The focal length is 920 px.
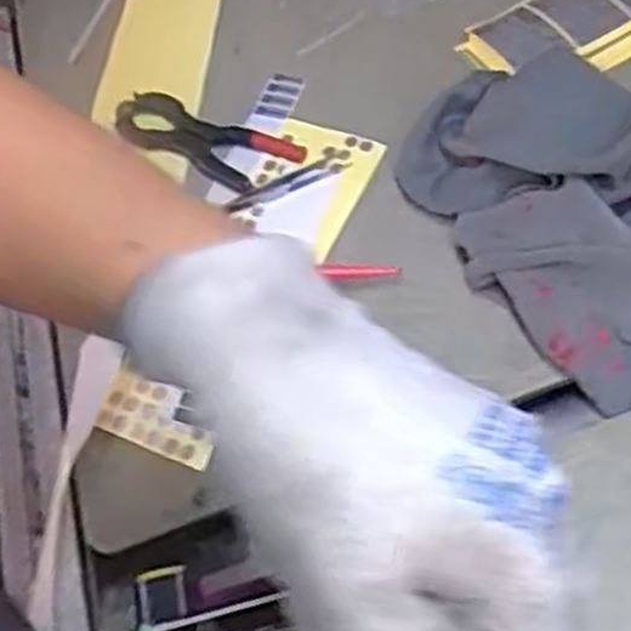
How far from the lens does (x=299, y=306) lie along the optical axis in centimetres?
23.8

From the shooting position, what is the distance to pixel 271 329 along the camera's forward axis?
234 millimetres

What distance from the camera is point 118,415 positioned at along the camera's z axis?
0.60m

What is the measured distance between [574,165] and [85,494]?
0.35 metres

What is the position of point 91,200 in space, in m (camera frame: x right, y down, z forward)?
(-0.063, -0.033, 0.270)

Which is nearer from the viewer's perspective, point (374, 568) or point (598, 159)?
point (374, 568)

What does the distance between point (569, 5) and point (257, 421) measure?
0.58 meters

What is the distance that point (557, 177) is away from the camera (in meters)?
0.58

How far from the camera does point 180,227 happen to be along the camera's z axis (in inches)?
10.11

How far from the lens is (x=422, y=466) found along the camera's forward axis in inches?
8.65

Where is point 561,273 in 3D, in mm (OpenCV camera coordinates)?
(151, -25, 558)

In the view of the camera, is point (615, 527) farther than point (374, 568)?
Yes

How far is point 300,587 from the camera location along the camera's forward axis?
223mm

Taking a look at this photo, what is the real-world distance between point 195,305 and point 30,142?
0.09m

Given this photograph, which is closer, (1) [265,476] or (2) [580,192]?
(1) [265,476]

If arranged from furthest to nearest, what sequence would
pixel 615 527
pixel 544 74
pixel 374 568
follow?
pixel 544 74 > pixel 615 527 > pixel 374 568

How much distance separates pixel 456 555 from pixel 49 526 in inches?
15.59

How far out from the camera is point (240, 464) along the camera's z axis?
0.23m

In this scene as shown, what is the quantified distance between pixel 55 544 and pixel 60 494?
2.6 cm

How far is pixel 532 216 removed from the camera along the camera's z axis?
588mm

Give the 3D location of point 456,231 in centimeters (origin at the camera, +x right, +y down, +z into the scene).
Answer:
(9.5, -5.6, 61.0)

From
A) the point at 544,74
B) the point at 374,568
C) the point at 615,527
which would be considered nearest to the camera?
the point at 374,568

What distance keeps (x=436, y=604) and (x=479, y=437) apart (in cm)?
3.9
